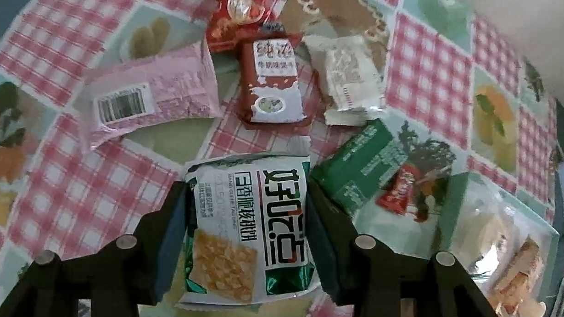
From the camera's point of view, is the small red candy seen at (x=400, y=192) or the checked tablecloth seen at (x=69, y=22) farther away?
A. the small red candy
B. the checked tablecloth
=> B.
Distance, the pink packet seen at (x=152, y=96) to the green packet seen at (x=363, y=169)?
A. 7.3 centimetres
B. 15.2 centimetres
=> B.
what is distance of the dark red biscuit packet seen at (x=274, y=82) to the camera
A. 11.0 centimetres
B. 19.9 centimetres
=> B.
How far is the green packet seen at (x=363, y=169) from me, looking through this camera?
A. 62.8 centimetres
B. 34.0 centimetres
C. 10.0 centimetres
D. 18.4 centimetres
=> D.
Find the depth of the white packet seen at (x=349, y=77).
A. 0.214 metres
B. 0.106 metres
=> A.
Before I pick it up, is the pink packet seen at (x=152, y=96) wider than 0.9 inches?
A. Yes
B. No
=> A.
